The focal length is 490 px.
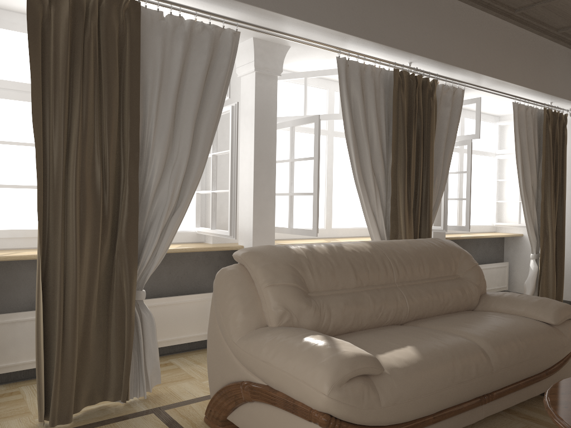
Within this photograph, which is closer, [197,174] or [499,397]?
[499,397]

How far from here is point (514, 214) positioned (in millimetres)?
6235

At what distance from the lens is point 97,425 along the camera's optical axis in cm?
247

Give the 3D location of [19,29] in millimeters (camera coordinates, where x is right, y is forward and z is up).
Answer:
(-1670, 3108, 1158)

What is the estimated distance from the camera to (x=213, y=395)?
8.17 ft

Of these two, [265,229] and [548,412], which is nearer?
[548,412]

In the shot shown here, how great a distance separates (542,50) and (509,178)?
177 cm

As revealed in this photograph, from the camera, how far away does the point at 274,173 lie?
373cm

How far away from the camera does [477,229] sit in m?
6.16

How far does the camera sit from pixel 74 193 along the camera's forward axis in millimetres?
2454

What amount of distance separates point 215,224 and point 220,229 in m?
0.09

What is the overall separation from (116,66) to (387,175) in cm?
228

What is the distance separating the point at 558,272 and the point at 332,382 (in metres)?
4.69

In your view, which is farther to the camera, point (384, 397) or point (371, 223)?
point (371, 223)

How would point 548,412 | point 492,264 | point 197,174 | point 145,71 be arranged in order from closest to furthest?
point 548,412 → point 145,71 → point 197,174 → point 492,264

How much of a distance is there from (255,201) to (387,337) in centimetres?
158

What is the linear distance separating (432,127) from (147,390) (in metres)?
2.96

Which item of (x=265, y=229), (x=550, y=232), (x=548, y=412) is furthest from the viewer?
(x=550, y=232)

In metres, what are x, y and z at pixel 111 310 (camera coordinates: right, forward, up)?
(-0.96, 2.72, -0.53)

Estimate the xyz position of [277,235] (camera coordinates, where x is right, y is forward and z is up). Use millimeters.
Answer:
(-71, 4347, -189)

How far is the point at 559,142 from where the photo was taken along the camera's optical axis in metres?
5.48

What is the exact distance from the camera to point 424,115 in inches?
162

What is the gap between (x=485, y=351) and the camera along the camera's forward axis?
2.42 m
